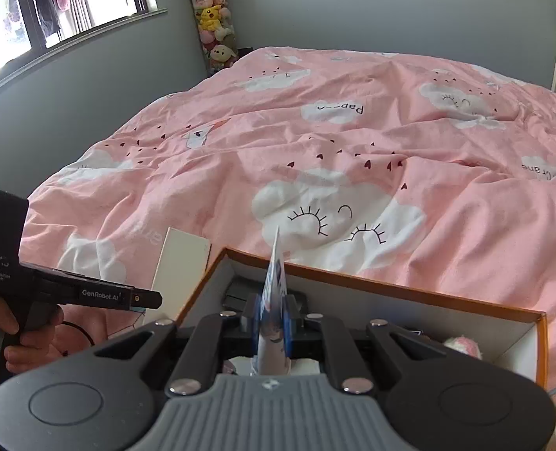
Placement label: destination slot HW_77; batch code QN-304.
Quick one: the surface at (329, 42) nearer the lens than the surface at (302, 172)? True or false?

False.

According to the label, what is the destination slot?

Slot HW_77

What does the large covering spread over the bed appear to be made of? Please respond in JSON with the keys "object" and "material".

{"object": "bed covering", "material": "fabric"}

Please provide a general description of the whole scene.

The photo shows a bed covered with a pink, patterned quilt, on which an open box with a pale interior and several items inside is resting. A black gripper occupies the foreground, and a hand holding a black device is visible at the left edge. Behind the bed are a plain grey wall, part of a window and a column of colourful plush toys.

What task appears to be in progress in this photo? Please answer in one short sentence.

Items appear to be being placed into or taken out of an open box using a gripper.

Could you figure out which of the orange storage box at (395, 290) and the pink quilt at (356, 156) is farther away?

pink quilt

